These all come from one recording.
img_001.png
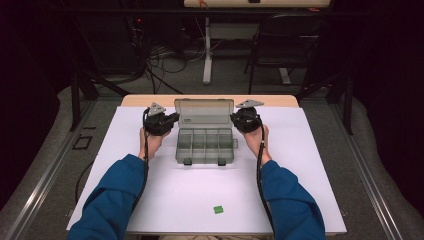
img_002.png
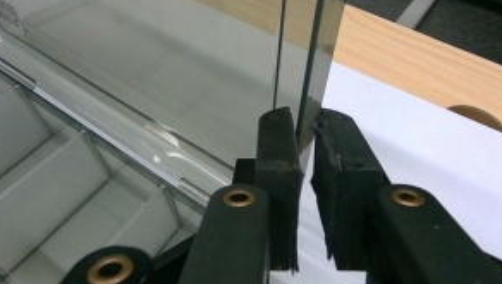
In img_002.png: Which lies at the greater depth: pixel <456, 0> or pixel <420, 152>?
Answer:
pixel <456, 0>
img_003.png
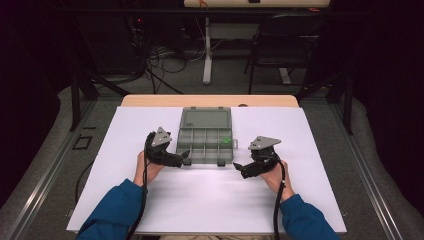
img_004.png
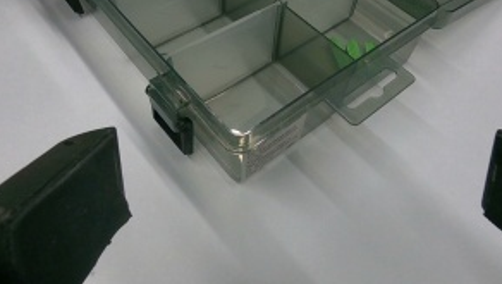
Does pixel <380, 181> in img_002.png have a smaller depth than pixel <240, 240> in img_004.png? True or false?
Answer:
true
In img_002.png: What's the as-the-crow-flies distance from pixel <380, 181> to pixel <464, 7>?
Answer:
1600 mm
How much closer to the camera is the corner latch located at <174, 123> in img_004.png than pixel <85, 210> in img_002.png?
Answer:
41 mm
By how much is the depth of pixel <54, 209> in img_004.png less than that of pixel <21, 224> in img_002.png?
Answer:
101 mm
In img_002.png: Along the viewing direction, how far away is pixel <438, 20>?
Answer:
1318 mm
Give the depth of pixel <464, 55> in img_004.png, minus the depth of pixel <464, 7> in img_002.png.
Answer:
-1143 mm
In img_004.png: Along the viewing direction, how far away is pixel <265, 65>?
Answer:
203 mm
